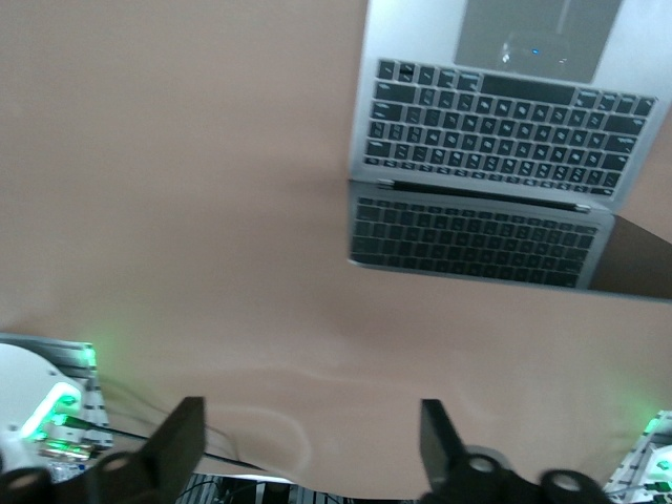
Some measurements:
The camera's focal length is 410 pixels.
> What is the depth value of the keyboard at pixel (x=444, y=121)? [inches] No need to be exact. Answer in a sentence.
The distance from the camera to the keyboard at pixel (x=444, y=121) is 16 in.
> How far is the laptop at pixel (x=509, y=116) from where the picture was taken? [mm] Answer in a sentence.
Along the camera's viewing axis, the laptop at pixel (x=509, y=116) is 400 mm out.
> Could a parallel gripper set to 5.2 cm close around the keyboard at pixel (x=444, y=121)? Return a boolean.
false
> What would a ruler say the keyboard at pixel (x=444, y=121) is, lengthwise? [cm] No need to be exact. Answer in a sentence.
The overall length of the keyboard at pixel (x=444, y=121) works out to 27 cm.
